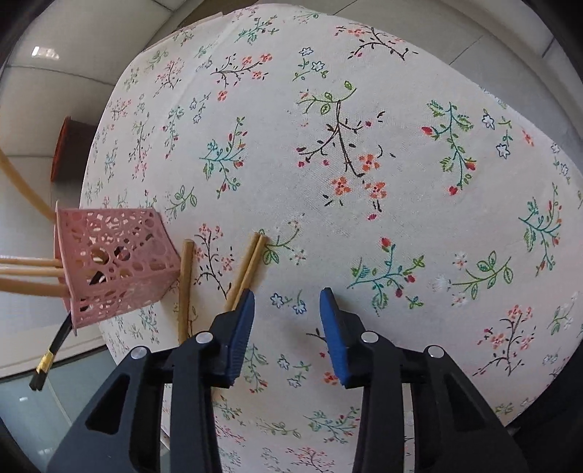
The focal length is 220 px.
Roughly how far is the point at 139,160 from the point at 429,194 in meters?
0.260

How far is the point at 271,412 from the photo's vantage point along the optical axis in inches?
5.86

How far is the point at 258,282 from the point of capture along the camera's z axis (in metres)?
0.140

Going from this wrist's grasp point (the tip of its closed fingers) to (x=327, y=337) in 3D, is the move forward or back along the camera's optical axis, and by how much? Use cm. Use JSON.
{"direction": "back", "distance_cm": 3.8}

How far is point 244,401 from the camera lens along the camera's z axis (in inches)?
6.27

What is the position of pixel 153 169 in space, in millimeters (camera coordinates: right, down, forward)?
(-130, -69, 182)

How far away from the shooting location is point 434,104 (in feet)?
0.287

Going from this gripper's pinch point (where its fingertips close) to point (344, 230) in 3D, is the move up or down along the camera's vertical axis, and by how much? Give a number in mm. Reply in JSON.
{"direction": "up", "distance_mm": 42}

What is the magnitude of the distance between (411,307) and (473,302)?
0.038m

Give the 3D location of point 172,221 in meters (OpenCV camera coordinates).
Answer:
(-0.097, -0.016, 0.172)

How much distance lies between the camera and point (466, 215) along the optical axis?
0.088 metres

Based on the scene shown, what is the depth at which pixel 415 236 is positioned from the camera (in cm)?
10.1

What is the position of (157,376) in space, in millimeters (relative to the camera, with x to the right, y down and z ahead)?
(-48, 50, 61)

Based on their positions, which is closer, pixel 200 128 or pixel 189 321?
pixel 200 128

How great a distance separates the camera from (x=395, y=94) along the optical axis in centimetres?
9.6

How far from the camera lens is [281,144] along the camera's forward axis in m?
0.127

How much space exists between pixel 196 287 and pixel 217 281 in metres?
0.025

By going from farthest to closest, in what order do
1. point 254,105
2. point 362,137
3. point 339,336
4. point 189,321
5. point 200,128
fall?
point 189,321, point 200,128, point 254,105, point 362,137, point 339,336

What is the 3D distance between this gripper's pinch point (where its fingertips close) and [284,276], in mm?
16

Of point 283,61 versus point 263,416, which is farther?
point 263,416

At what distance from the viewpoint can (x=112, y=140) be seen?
0.216 meters

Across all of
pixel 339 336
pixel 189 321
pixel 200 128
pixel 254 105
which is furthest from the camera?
pixel 189 321

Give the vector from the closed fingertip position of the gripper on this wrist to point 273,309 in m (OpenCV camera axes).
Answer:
(-0.010, 0.007, 0.008)

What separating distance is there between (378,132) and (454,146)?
0.144 feet

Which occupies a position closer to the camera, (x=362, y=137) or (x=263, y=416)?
(x=362, y=137)

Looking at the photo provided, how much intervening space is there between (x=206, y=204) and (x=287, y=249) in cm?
7.1

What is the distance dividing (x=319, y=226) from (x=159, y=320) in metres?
0.193
